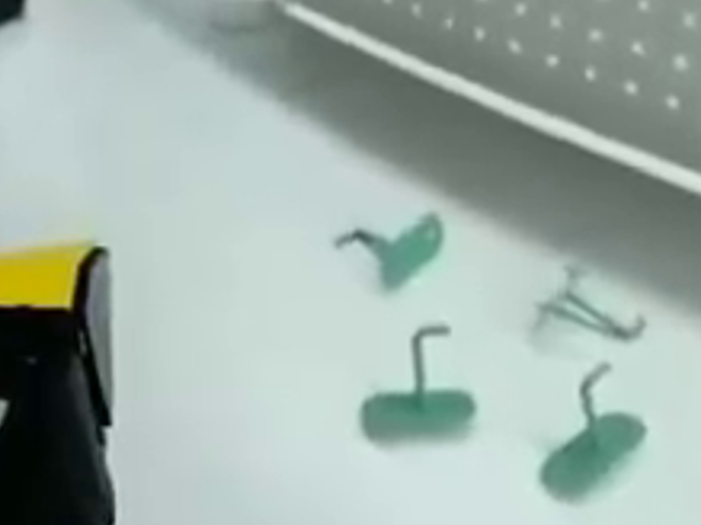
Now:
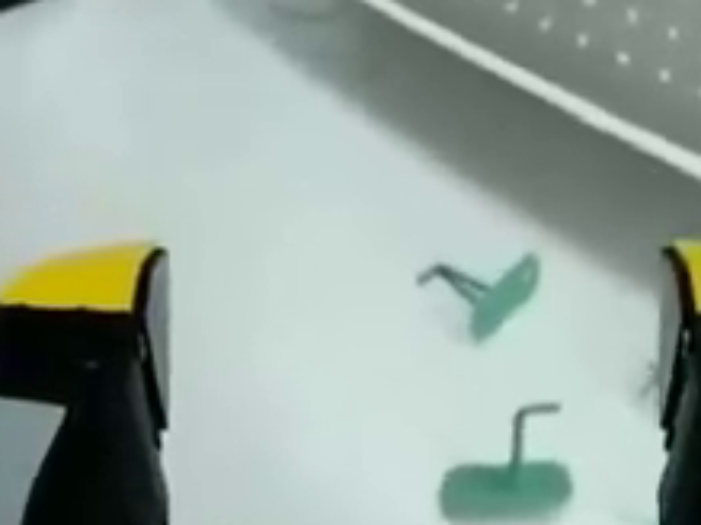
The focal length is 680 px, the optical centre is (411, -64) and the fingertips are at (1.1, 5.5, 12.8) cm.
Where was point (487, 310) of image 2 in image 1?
[394, 263]
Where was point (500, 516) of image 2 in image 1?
[413, 435]
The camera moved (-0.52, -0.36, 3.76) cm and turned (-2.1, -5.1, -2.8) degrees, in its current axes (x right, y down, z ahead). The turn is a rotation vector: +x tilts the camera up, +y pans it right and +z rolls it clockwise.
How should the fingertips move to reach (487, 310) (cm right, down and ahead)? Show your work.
In image 1: (394, 263)
Lens distortion: too large to triangulate
Estimated depth ~ 24.0 cm
Right of the camera ~ 3.0 cm
Down from the camera ~ 14.9 cm
Offset = (right, down, depth) - fingertips = (3.0, 14.9, 24.0) - (1.1, 5.5, 12.8) = (1.9, 9.4, 11.2) cm
If I closed now, would that point be between the fingertips? no
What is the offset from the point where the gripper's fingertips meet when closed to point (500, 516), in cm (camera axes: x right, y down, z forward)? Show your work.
In image 1: (413, 435)
Lens distortion: too large to triangulate
Estimated depth ~ 16.1 cm
Right of the camera ~ 2.9 cm
Down from the camera ~ 19.1 cm
Offset = (right, down, depth) - fingertips = (2.9, 19.1, 16.1) - (1.1, 5.5, 12.8) = (1.8, 13.6, 3.3) cm
If I closed now, would that point be between the fingertips? no
